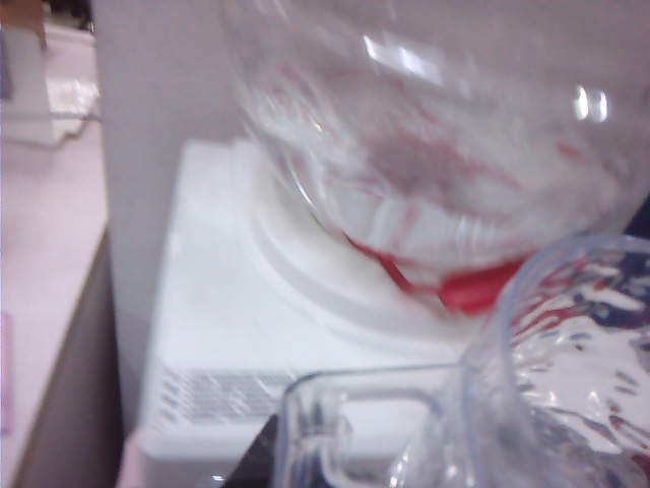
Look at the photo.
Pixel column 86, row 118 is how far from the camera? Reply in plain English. From the lens, pixel column 86, row 118 is about 82.9 cm away.
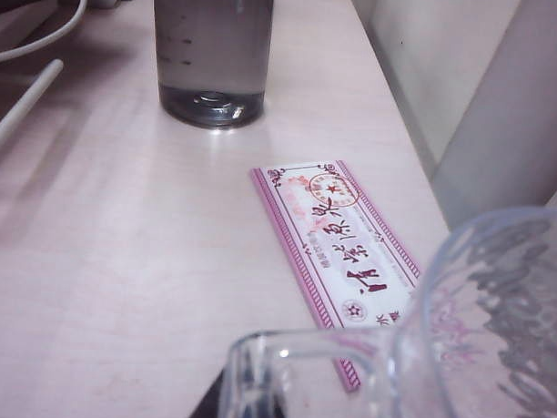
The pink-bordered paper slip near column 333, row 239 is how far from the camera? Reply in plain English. From the lens, the pink-bordered paper slip near column 333, row 239 is about 20.6 cm away.
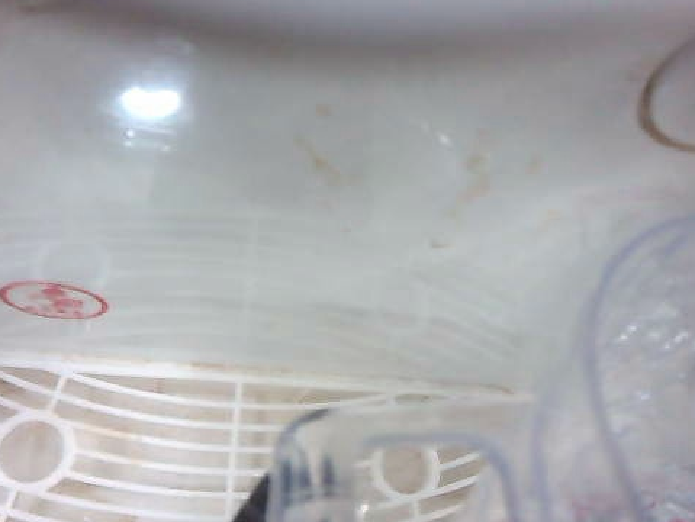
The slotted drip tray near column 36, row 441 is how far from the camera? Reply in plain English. From the lens, the slotted drip tray near column 36, row 441 is about 20.4 cm away.
